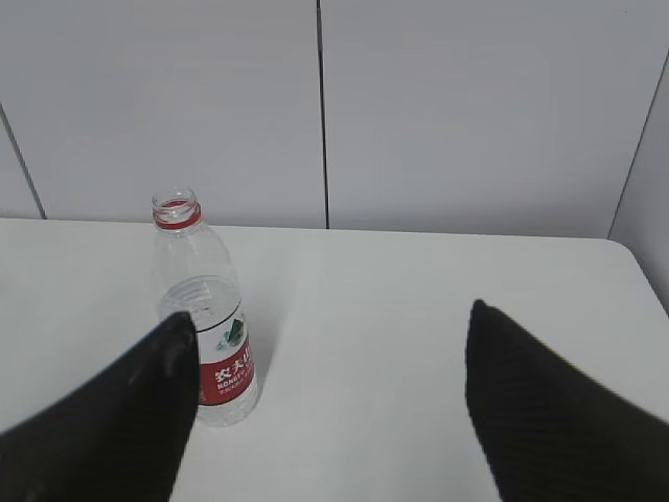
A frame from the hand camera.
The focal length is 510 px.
Relative to the camera, the surface at column 435, row 40 sits at a depth of 55.9 cm.
The surface at column 492, row 335 has a depth from the camera of 10.3 cm.
Going straight from the surface at column 232, row 195 to the surface at column 492, row 335 covers 62.1 cm.
The camera depth at the surface at column 396, row 231 is 71.5 cm.
The surface at column 232, row 195 sits 69.5 cm from the camera.
The Euclidean distance from the surface at column 435, row 40 to the surface at column 276, row 20 measures 17.3 cm.
Of the two, the surface at column 276, row 20 and the surface at column 339, row 244, the one nearest the camera is the surface at column 276, row 20.
The camera sees the surface at column 359, row 282 at a depth of 60.5 cm.
